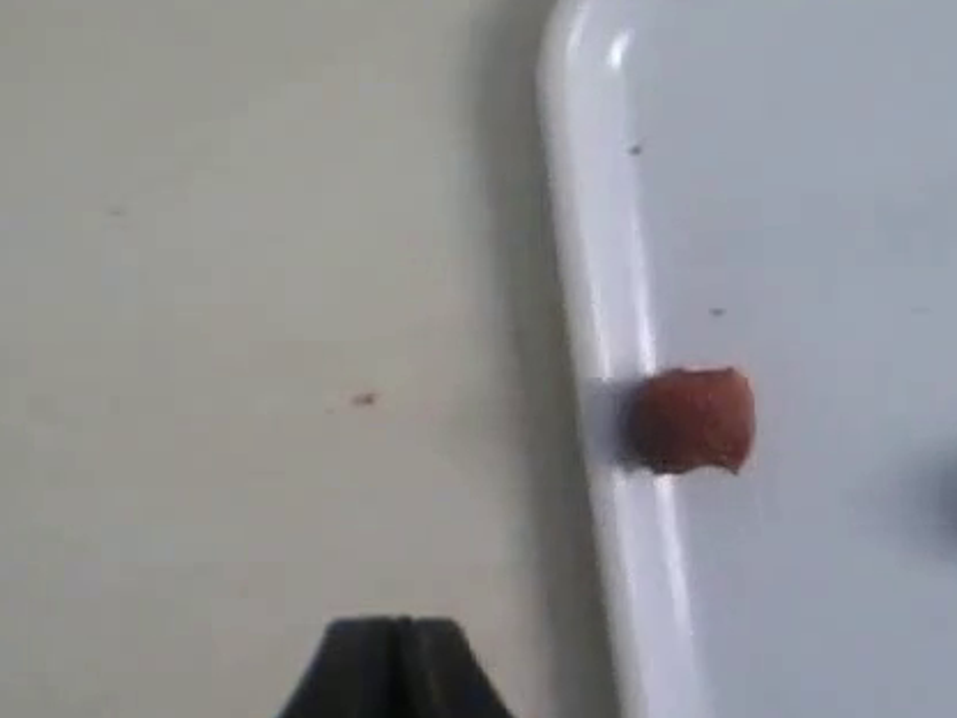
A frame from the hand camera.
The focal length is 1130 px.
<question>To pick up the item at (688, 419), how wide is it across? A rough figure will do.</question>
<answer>For the item at (688, 419), the width is 29 millimetres.</answer>
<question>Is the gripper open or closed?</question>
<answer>The gripper looks closed, with its dark fingers together.</answer>
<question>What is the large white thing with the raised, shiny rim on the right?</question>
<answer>A white tray or plate</answer>
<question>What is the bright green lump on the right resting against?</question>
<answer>The lump on the right is reddish-brown, not green, and it rests against a raised white rim.</answer>
